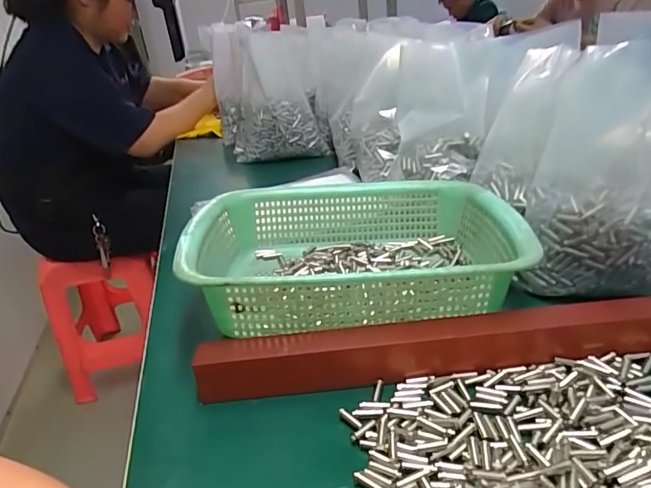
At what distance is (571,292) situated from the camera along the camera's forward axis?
1.394 ft

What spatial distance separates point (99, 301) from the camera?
1658 mm

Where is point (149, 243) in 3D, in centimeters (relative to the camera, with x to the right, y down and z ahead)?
(-47.9, -0.1, 129.7)

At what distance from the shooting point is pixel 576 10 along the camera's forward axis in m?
1.393

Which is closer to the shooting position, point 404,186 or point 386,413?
point 386,413

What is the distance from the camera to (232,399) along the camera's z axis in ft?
1.165

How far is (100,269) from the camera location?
52.82 inches

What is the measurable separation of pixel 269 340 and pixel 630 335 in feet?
0.888

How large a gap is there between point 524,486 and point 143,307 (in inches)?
54.93

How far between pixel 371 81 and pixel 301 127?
0.188m

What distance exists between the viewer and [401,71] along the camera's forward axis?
65.5 centimetres

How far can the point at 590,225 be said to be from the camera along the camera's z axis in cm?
38.5

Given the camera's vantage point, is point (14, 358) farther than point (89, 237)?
Yes

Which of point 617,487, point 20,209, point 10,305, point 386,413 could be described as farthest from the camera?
point 10,305

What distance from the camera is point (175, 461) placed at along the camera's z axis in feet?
1.062

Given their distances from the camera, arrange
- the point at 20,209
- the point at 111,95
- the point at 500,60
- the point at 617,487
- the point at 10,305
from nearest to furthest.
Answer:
the point at 617,487 < the point at 500,60 < the point at 111,95 < the point at 20,209 < the point at 10,305

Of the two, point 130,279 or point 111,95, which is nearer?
point 111,95

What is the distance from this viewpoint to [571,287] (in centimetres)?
42.1

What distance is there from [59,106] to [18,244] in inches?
16.50

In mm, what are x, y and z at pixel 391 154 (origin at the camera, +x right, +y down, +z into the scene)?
(99, -133, 711)

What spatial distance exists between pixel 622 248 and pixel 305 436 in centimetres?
29.2

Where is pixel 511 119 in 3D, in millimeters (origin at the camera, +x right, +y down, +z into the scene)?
(196, -132, 502)

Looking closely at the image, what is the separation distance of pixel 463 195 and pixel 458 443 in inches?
11.64
